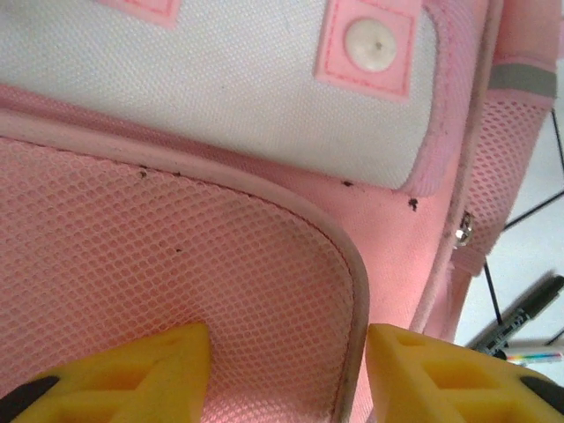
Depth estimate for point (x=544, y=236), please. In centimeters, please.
24.9
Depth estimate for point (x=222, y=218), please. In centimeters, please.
8.4
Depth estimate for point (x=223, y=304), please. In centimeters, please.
8.6
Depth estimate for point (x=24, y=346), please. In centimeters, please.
8.0
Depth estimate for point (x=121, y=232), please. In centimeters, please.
8.0
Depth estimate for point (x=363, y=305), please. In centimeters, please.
9.0
